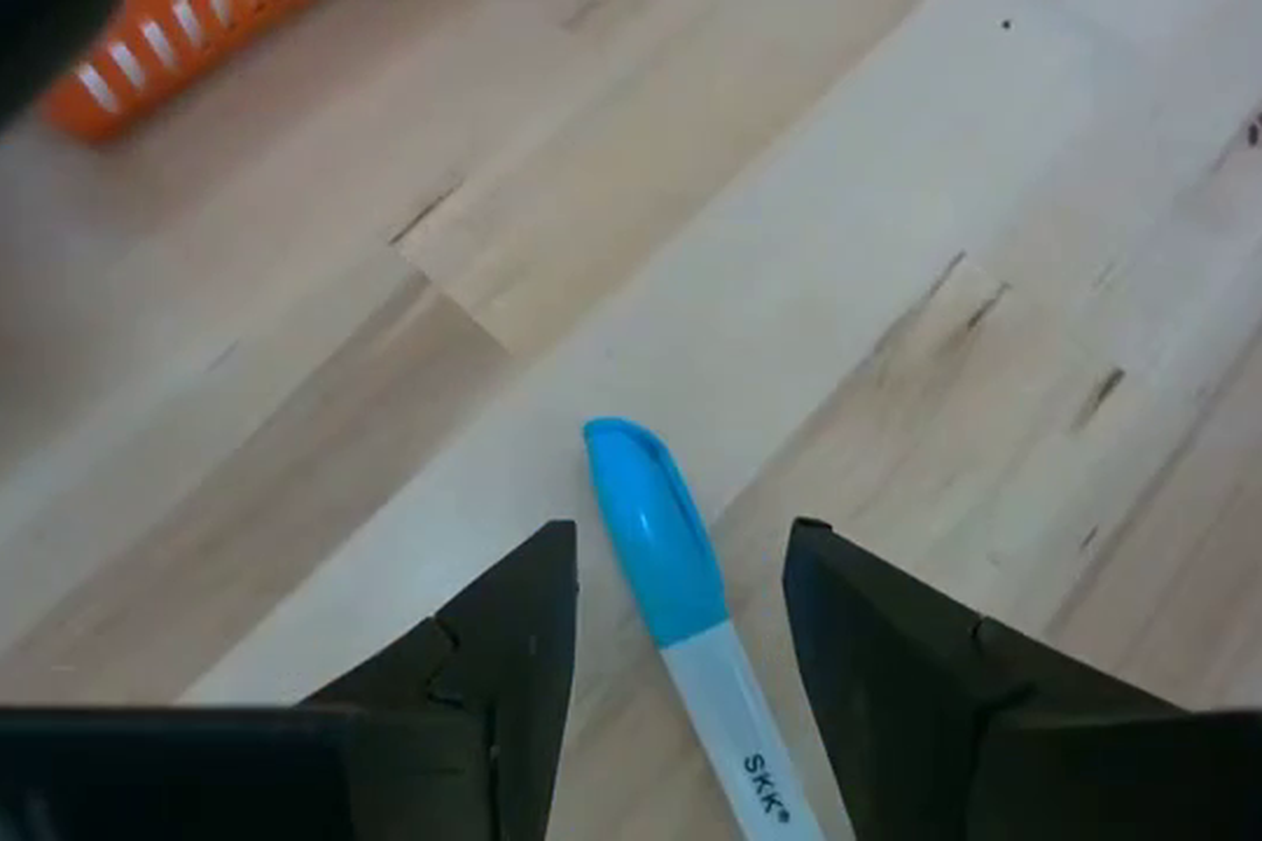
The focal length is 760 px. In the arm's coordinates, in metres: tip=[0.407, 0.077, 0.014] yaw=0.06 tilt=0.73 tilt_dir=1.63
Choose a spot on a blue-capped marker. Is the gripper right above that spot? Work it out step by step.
Blue-capped marker: pixel (650, 515)
Going straight down, the gripper lands at: (681, 574)
Offset right in the picture ≈ -0.004 m
Offset up in the picture ≈ 0.009 m
Picture right, in the arm's axes = (cos(yaw), sin(yaw)) = (cos(0.06), sin(0.06)) = (0.998, 0.060)
Picture up, in the arm's axes = (-sin(yaw), cos(yaw)) = (-0.060, 0.998)
Move = offset right · picture right + offset up · picture up = -0.004 · (0.998, 0.060) + 0.009 · (-0.060, 0.998) = (-0.005, 0.009) m
Target = tip + move = (0.407, 0.077) + (-0.005, 0.009) = (0.402, 0.086) m
Length of the move = √((-0.005)² + 0.009²) = 0.010 m
Lined up (within 0.02 m)? 0.010 < 0.02, so yes
